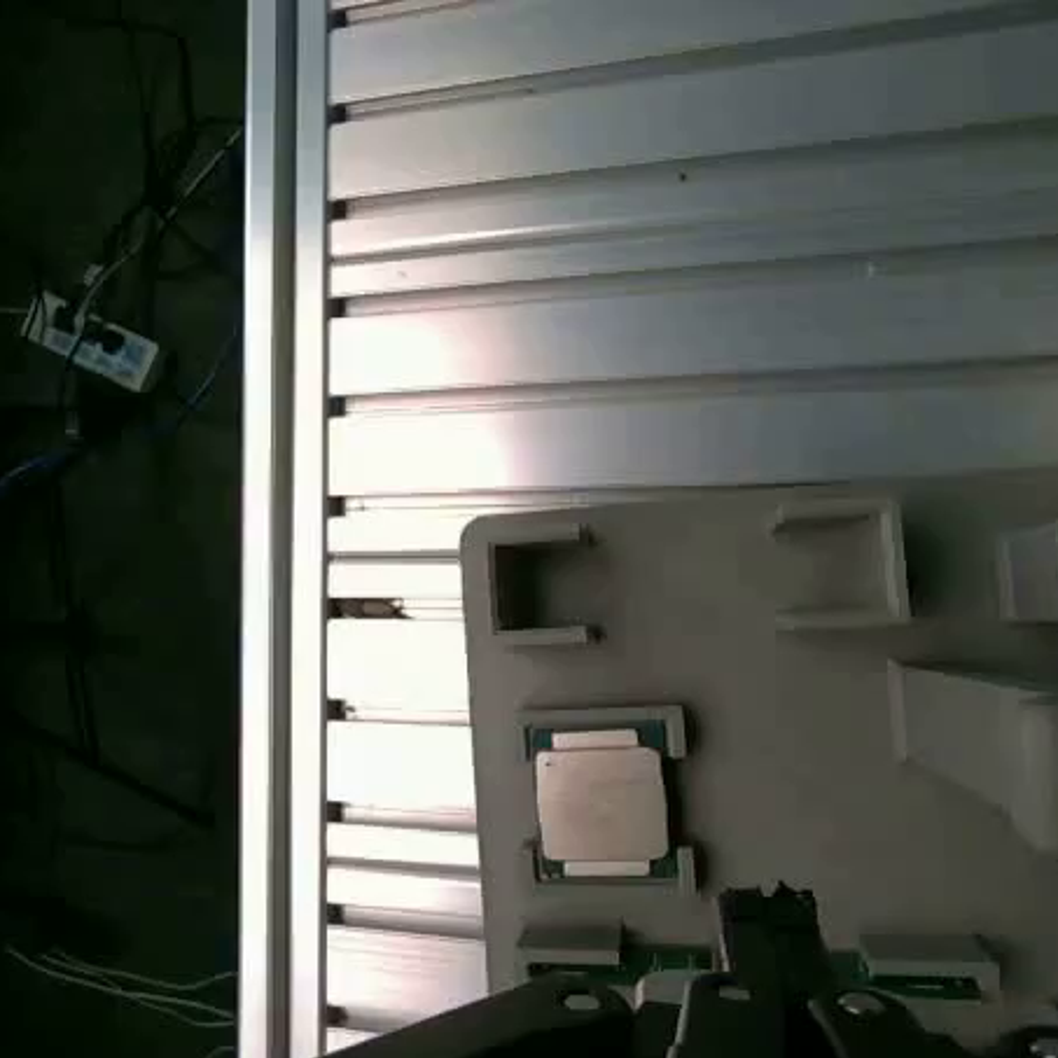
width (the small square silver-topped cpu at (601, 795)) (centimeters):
4
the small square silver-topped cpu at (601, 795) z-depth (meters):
0.31
